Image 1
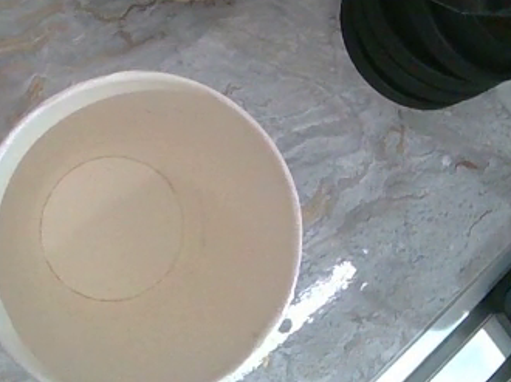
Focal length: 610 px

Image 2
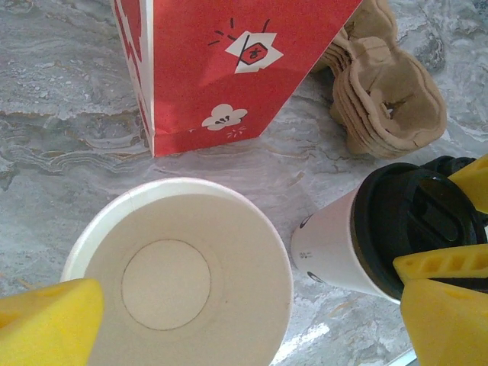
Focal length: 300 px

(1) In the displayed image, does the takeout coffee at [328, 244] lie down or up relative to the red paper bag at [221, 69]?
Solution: down
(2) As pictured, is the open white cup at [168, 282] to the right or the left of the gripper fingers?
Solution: left
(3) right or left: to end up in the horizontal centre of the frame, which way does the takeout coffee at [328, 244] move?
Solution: left
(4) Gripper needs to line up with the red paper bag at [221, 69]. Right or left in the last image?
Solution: left
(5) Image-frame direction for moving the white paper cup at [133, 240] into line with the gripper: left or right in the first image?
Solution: right
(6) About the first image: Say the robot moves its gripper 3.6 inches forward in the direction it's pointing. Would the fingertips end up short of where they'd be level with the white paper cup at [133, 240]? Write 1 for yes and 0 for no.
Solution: 1
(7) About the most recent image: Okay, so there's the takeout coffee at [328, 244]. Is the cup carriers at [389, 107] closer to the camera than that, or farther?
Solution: farther
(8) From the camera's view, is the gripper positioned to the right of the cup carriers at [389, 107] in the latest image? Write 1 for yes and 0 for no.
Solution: 0
